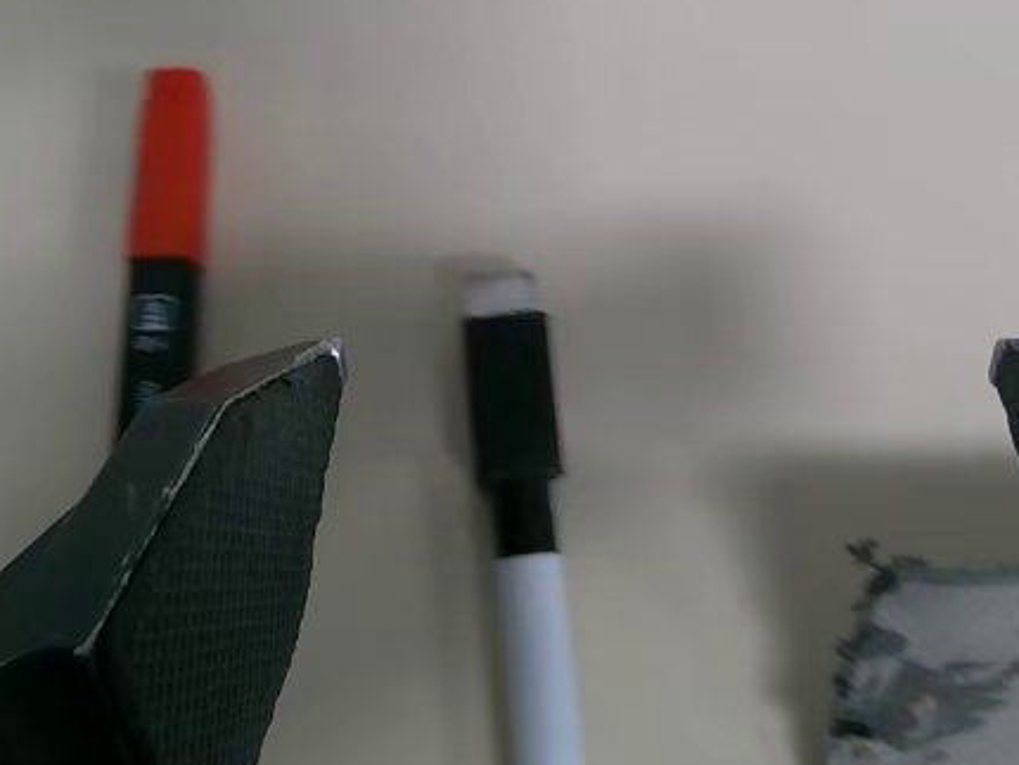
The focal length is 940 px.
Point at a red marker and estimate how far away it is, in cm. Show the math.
Position in the image: (167, 252)
Edge pixels: (131, 250), (205, 255)
Size in pixels = sqrt((205 - 131)^2 + (255 - 250)^2) = 74 px
Actual size ≈ 1.0 cm
Distance from the camera = focal length * actual size / size in pixels = 940 * 1.0 / 74 = 12.7 cm
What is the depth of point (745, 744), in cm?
12.2
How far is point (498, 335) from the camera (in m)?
0.13
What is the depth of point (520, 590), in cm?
12.5
